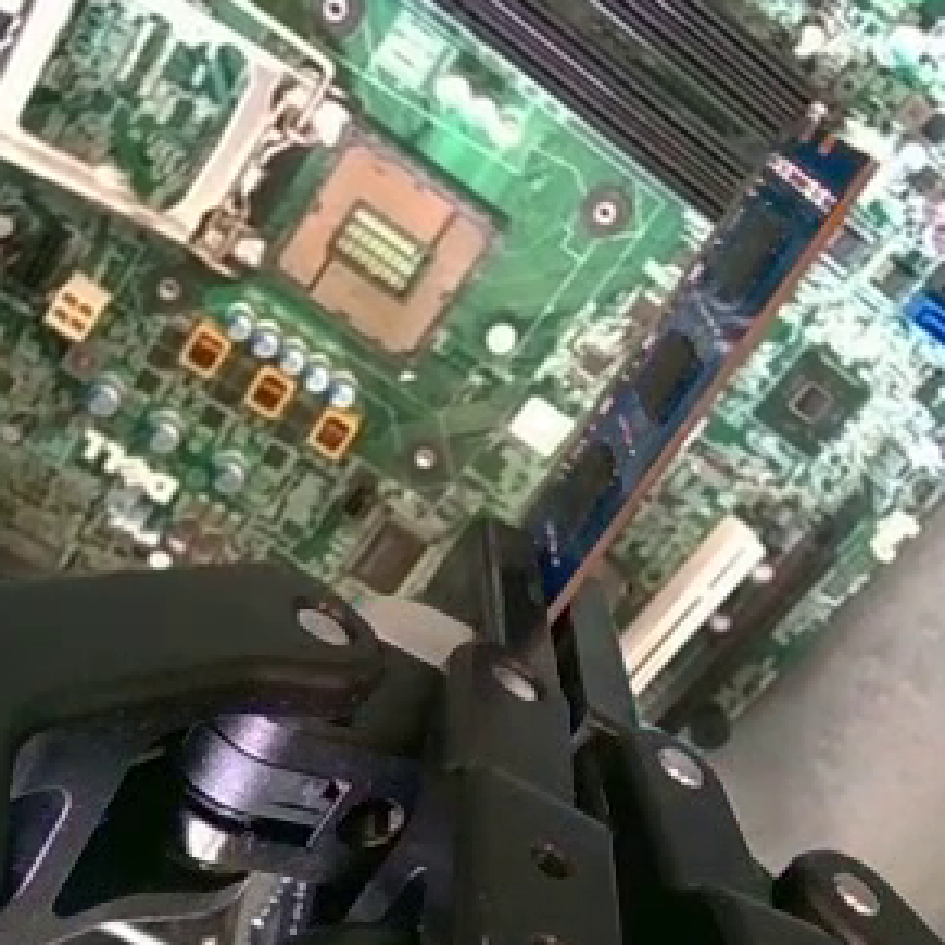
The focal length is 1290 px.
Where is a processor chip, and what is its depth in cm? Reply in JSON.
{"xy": [389, 242], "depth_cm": 30.7}
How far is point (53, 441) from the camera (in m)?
0.331
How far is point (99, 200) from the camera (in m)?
0.301
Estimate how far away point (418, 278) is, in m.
0.311
